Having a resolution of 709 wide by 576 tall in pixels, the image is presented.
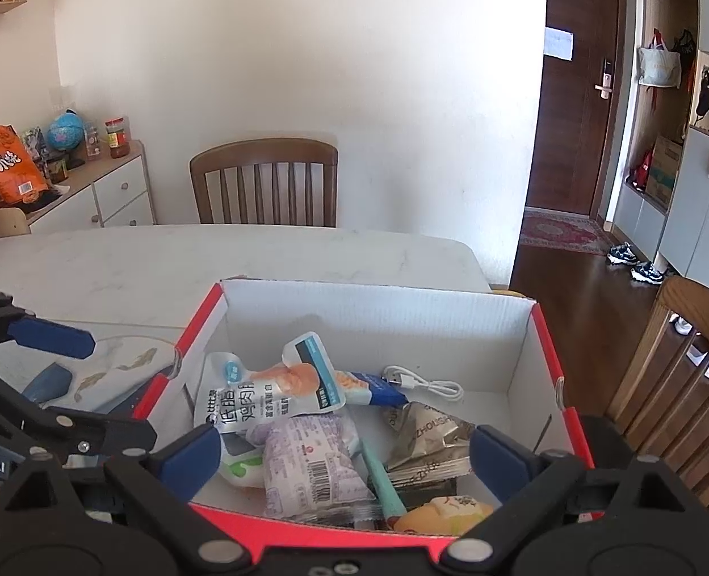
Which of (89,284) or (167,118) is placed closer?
(89,284)

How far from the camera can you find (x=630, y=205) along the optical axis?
234.8 cm

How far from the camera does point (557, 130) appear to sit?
2.534 metres

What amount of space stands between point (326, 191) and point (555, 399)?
108.9 centimetres

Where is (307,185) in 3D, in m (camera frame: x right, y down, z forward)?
(-0.142, -0.318, 1.280)

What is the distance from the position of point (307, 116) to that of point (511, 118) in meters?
0.607

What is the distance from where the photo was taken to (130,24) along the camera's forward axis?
104.8 centimetres

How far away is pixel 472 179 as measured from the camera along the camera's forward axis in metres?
1.260

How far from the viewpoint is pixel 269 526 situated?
0.566 feet

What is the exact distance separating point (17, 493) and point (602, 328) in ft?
6.786

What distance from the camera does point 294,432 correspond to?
26.5 centimetres

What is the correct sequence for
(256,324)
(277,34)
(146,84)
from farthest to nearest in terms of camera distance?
(146,84), (277,34), (256,324)

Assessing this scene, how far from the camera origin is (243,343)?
385mm

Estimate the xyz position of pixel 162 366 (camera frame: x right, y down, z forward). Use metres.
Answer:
(-0.208, 0.082, 0.420)

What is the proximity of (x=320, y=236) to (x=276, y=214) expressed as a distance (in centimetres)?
69.4

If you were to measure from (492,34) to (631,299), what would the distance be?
5.324 ft

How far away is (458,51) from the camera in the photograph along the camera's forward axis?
1.059 meters

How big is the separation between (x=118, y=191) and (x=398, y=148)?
34.62 inches

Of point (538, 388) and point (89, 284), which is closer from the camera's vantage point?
point (538, 388)

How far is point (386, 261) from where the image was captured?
608mm

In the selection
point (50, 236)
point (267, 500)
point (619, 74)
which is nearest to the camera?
point (267, 500)

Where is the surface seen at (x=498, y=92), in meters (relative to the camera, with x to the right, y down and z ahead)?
(0.421, -0.583, 1.108)

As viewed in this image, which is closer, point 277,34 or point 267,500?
point 267,500
